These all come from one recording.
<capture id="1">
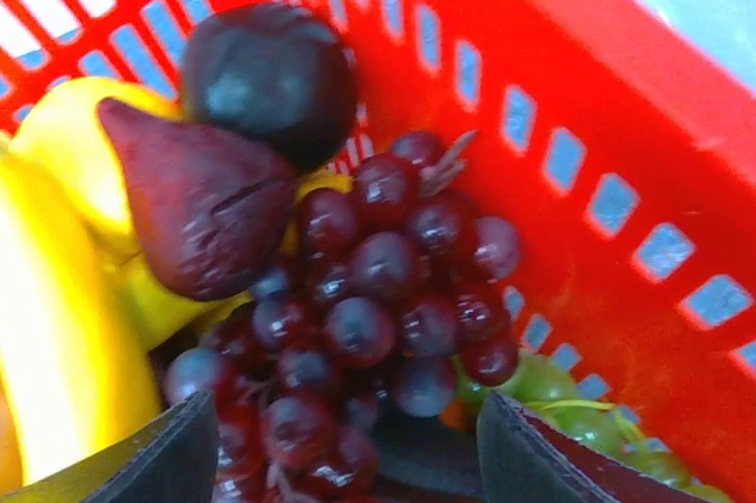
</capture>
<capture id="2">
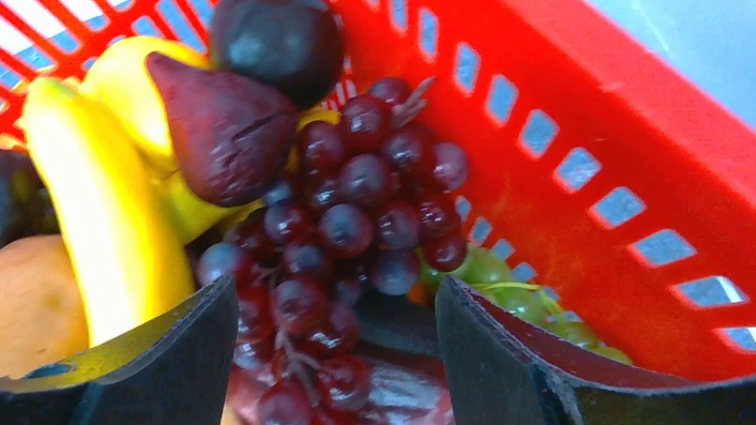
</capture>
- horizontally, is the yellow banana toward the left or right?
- Left.
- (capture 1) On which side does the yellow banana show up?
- Left.
